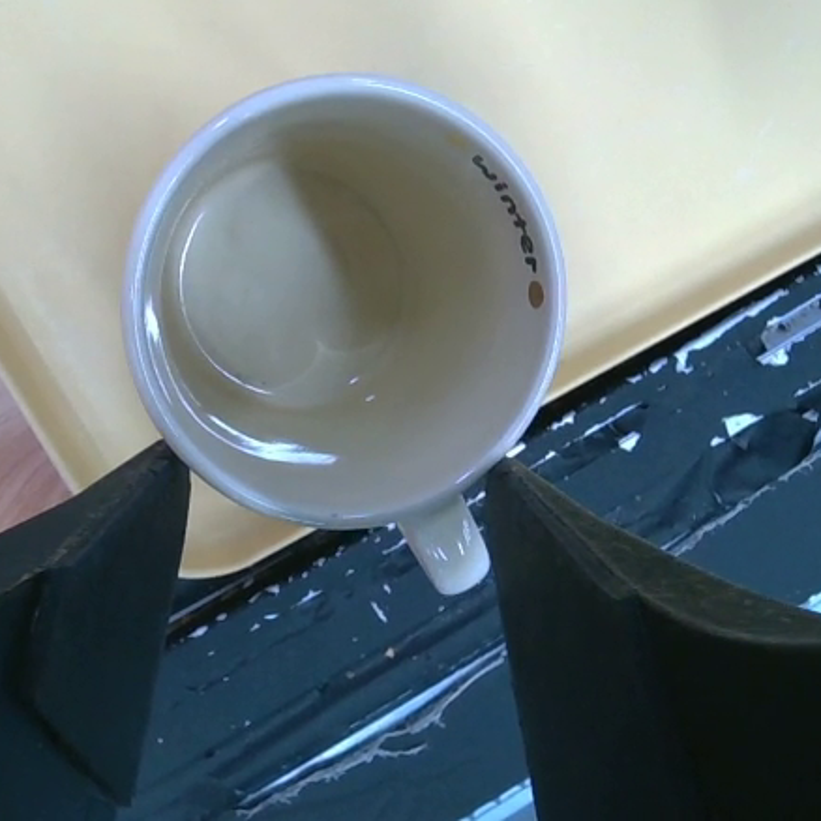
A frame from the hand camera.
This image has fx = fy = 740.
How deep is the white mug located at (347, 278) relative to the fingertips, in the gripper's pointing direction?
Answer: Approx. 5.8 cm.
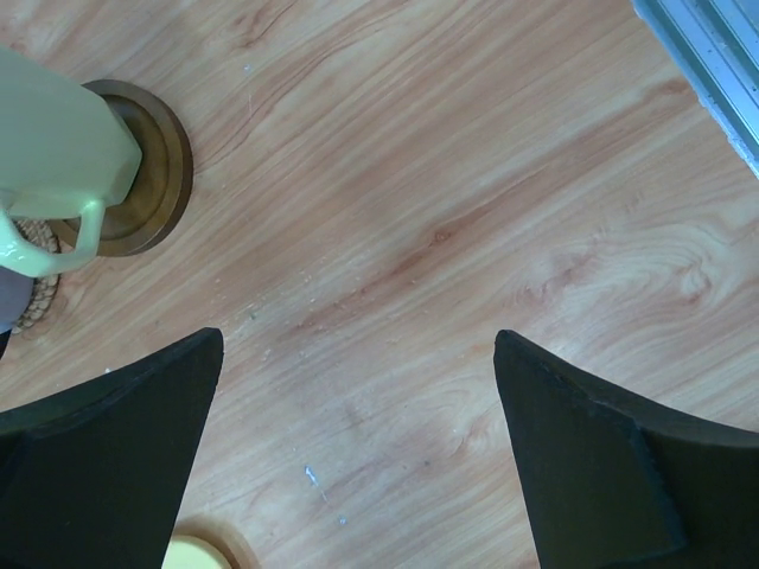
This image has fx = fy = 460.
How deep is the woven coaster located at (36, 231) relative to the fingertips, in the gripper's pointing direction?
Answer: Approx. 14.0 cm.
